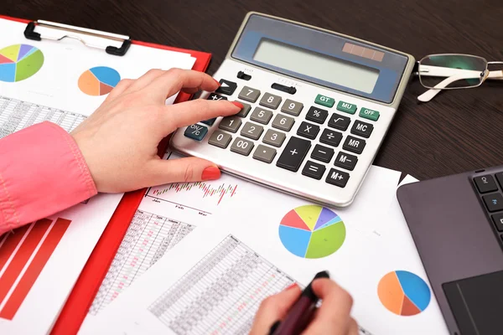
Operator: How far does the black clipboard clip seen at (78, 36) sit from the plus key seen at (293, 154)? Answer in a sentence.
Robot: I get 24 cm.
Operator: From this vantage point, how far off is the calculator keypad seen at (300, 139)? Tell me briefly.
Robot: 61 cm.
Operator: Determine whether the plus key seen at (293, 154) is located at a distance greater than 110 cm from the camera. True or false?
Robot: False
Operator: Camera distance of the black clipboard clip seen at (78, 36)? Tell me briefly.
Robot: Around 71 cm.
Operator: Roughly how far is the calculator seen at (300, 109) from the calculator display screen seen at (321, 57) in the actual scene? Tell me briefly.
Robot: Roughly 6 cm in a straight line.
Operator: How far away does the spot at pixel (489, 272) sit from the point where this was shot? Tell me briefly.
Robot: Roughly 55 cm from the viewpoint.
